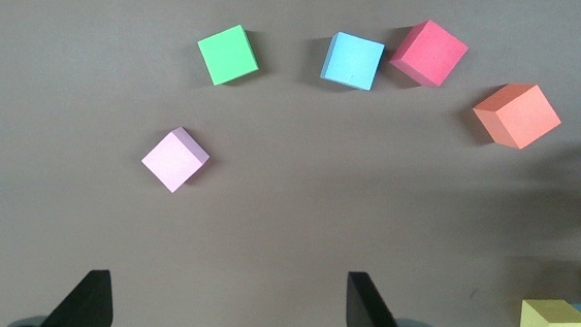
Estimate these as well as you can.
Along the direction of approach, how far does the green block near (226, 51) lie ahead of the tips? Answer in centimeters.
36.4 centimeters
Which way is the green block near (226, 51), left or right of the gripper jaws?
left
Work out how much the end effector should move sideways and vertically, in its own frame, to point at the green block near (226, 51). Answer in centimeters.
2.6 centimeters left, then 15.0 centimeters up
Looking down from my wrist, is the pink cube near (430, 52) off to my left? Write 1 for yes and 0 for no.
0
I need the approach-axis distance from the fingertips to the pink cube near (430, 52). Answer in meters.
0.353 meters
